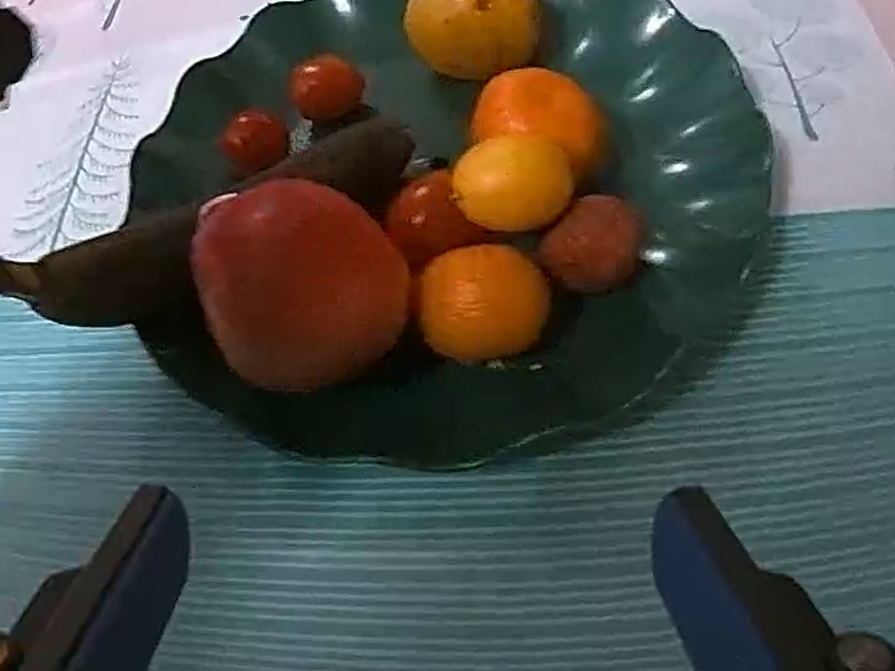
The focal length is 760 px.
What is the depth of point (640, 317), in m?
0.229
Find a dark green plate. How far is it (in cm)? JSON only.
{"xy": [689, 132], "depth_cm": 26.4}
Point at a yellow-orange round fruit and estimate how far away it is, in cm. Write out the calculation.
Pixel: (481, 300)
Opposite edges: (417, 314), (549, 291)
Span in the image = √((549 − 417)² + (314 − 291)²) = 134 px
True span ≈ 3.9 cm
Depth = focal length × true span / span in the image = 760 × 3.9 / 134 = 22.1 cm
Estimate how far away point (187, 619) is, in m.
0.218
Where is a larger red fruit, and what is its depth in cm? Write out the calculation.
Pixel: (302, 288)
Opposite edges: (265, 183), (339, 380)
Span in the image = √((339 − 265)² + (380 − 183)²) = 210 px
True span ≈ 6.1 cm
Depth = focal length × true span / span in the image = 760 × 6.1 / 210 = 22.1 cm
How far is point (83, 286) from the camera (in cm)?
22.5
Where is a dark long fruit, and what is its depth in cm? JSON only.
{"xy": [122, 277], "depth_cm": 23.2}
